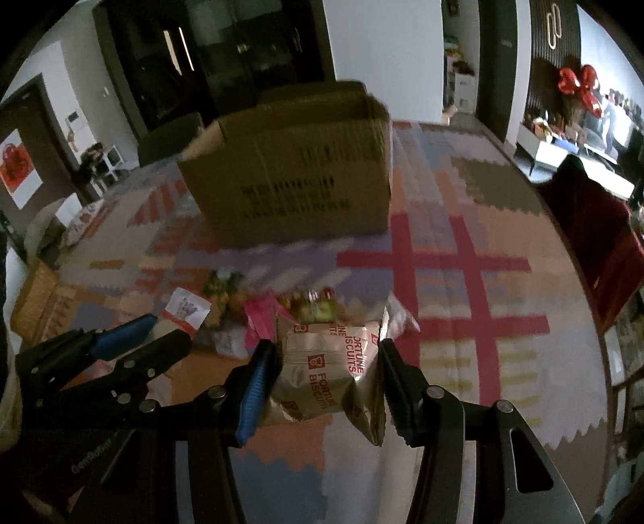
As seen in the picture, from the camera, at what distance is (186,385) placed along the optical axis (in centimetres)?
22.8

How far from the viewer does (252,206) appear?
0.899 ft

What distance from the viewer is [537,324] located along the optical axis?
0.206 m

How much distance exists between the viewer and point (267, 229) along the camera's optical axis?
0.305 m

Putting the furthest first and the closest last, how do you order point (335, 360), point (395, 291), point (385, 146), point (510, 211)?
point (510, 211) > point (395, 291) > point (385, 146) > point (335, 360)

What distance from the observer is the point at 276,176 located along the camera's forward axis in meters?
0.239

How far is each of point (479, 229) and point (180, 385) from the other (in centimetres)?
43.3

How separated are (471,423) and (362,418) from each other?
1.78 inches

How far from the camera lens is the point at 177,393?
8.77 inches

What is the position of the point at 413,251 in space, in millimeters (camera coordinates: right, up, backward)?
(108, 33, -292)

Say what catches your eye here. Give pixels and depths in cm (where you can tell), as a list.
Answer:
- pink wrapper [259,318]: 22.9 cm
- open cardboard box [298,177]: 24.2 cm
- red-draped chair [595,225]
- patchwork cloth [462,282]: 25.6 cm

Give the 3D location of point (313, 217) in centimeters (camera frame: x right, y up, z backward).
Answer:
(-1.4, 7.1, -29.0)

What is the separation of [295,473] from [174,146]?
1063mm

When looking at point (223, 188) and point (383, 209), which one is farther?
point (383, 209)

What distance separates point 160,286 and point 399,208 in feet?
1.244

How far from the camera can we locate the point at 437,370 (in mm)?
206

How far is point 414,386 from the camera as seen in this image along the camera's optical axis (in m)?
0.080

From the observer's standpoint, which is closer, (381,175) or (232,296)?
(381,175)
